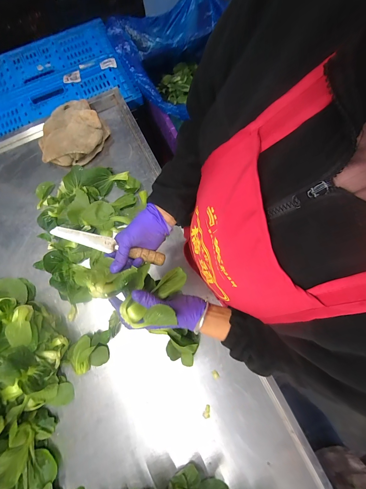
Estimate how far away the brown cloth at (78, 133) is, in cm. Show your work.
Opposite edges: (42, 133), (110, 133)
True size parallel to the image plane ~ 19.6 cm
Size in the image = 110 - 42 = 68 px
Focal length ~ 230 px
Depth = focal length * true size / size in the image = 230 * 19.6 / 68 = 66.3 cm
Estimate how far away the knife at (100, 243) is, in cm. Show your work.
Opposite edges: (49, 231), (165, 259)
True size parallel to the image plane ~ 22.1 cm
Size in the image = sqrt((165 - 49)**2 + (259 - 231)**2) = 119 px
Depth = focal length * true size / size in the image = 230 * 22.1 / 119 = 42.7 cm
